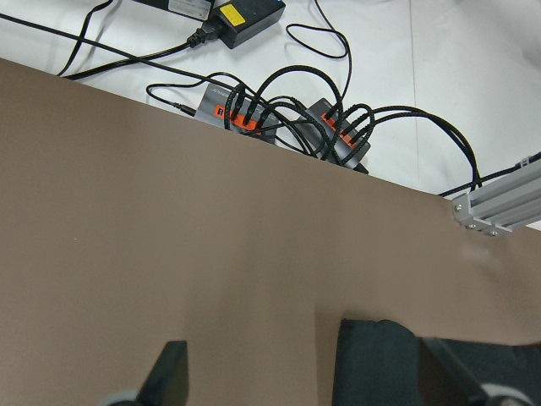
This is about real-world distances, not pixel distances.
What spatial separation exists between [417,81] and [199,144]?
0.44 metres

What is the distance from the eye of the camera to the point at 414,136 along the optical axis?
0.60m

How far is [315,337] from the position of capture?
0.34 metres

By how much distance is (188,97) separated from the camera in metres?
0.47

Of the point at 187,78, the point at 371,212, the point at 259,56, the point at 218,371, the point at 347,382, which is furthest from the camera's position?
the point at 259,56

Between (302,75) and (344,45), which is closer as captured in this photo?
(302,75)

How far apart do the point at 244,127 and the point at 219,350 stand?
24.9 centimetres

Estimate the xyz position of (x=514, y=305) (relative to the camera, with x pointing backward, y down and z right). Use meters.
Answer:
(-0.431, 0.111, 0.268)

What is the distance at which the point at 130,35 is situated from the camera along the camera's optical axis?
0.47 meters

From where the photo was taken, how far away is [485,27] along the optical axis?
2.678 ft

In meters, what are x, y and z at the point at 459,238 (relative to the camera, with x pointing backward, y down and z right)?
(-0.441, 0.037, 0.211)

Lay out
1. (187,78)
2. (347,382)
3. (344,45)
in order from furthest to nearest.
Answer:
(344,45), (187,78), (347,382)

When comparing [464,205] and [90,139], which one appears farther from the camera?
[464,205]

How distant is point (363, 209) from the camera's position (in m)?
0.41

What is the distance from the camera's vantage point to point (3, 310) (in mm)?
261

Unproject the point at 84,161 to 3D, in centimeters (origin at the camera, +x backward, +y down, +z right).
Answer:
(-32.2, -3.5, -15.3)

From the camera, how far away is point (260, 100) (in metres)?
0.45

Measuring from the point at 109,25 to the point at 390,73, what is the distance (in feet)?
1.37

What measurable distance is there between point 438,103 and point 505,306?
357 mm

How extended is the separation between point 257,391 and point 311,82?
41.5 cm

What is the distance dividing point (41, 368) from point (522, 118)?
821 millimetres

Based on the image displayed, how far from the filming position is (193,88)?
47.7 centimetres

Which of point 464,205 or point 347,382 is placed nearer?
point 347,382
